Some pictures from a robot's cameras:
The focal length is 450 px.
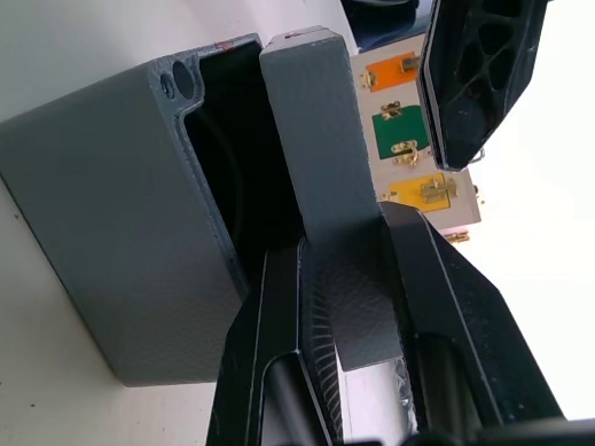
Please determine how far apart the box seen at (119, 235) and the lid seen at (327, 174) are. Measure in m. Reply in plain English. The real-world distance between the box seen at (119, 235) and the lid seen at (327, 174) is approximately 0.045 metres.
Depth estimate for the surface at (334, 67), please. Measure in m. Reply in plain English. The camera is separated from the surface at (334, 67) by 0.081 metres.
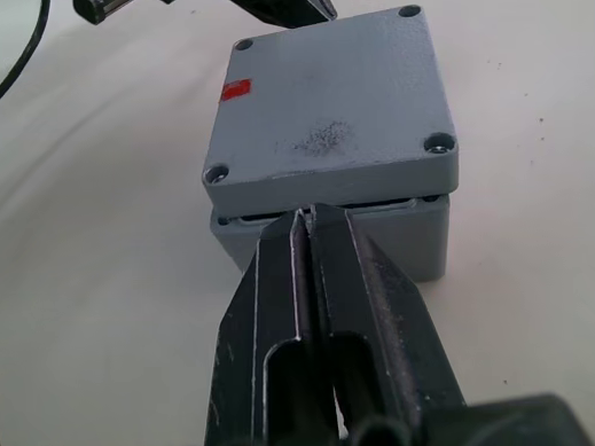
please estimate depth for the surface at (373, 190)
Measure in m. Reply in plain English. The range from the camera to the surface at (373, 190) is 0.116 metres.
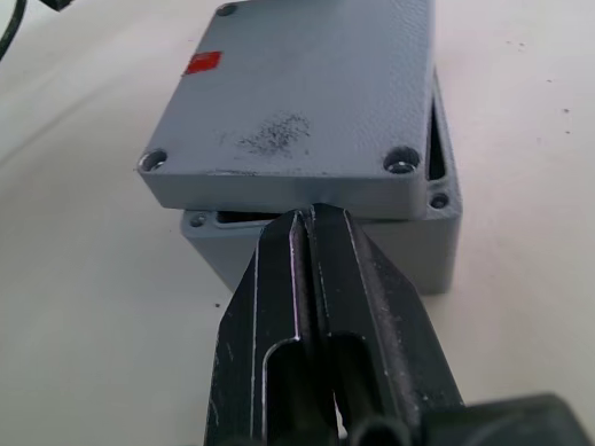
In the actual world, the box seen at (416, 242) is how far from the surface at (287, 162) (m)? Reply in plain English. Taking depth into account, the box seen at (416, 242) and the surface at (287, 162) are 0.037 metres apart.
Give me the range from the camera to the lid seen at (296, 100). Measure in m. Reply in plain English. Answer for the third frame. Looking through the camera, the lid seen at (296, 100) is about 0.109 metres away.
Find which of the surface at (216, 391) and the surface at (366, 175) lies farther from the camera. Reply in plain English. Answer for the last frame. Comparing the surface at (366, 175) and the surface at (216, 391), the more distant object is the surface at (366, 175).
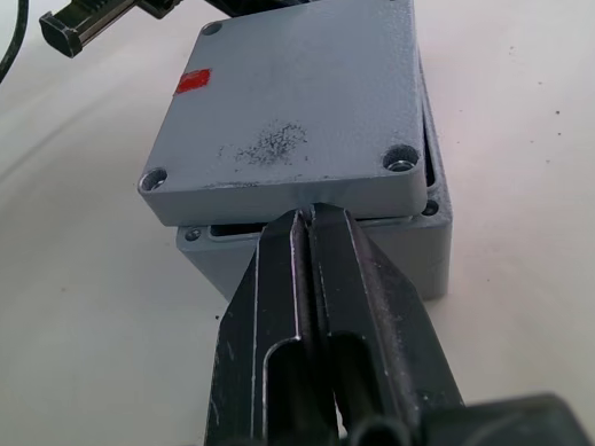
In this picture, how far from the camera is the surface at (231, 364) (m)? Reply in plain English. The depth at the surface at (231, 364) is 0.064 metres.
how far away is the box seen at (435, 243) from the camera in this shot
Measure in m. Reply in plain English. The distance from the camera to the box seen at (435, 243) comes out to 0.108 metres.
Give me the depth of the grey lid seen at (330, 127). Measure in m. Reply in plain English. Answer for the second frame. Seen from the camera, the grey lid seen at (330, 127) lies at a depth of 0.123 metres.
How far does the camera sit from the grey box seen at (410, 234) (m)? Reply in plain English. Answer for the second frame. Relative to the camera, the grey box seen at (410, 234) sits at a depth of 0.125 metres.
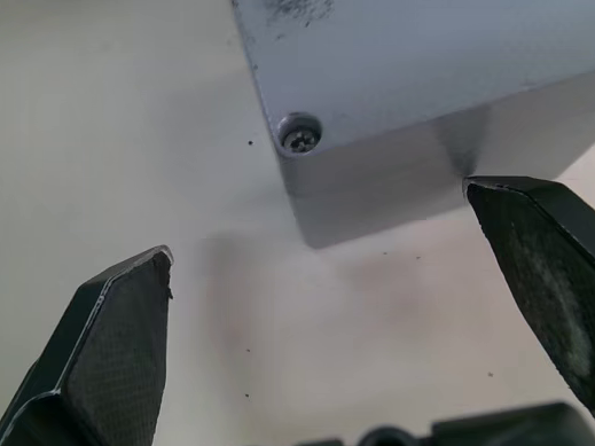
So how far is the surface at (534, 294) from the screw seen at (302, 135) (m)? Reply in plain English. In the real scene, the surface at (534, 294) and the screw seen at (302, 135) are separated by 0.050 metres, point to point.
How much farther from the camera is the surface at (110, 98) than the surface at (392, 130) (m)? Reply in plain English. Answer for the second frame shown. Relative to the camera, the surface at (110, 98) is deeper than the surface at (392, 130) by 0.132 metres.
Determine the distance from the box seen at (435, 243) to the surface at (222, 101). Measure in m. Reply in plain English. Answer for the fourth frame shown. In the real scene, the box seen at (435, 243) and the surface at (222, 101) are separated by 0.065 metres, point to point.
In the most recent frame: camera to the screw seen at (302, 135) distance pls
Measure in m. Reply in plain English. The z-distance from the camera to the screw seen at (302, 135) is 0.069 metres.
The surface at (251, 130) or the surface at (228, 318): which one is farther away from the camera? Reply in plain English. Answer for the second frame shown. Comparing the surface at (228, 318) and the surface at (251, 130), the more distant object is the surface at (251, 130).
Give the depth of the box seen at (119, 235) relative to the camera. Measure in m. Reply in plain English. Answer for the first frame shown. The range from the camera to the box seen at (119, 235) is 0.094 metres.
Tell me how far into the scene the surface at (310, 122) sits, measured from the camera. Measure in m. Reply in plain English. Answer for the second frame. The picture puts the surface at (310, 122) at a depth of 0.126 metres.
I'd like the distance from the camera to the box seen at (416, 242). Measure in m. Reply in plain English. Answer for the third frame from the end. Measured from the camera, the box seen at (416, 242) is 0.109 metres away.
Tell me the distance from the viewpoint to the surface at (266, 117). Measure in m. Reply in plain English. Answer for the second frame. Looking through the camera, the surface at (266, 117) is about 0.132 metres away.
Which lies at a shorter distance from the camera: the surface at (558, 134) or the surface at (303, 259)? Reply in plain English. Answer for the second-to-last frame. Between the surface at (558, 134) and the surface at (303, 259), the one that comes first in depth is the surface at (303, 259).
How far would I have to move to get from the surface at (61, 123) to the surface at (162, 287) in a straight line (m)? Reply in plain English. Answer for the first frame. distance from the surface at (61, 123) to the surface at (162, 287) is roughly 0.038 metres
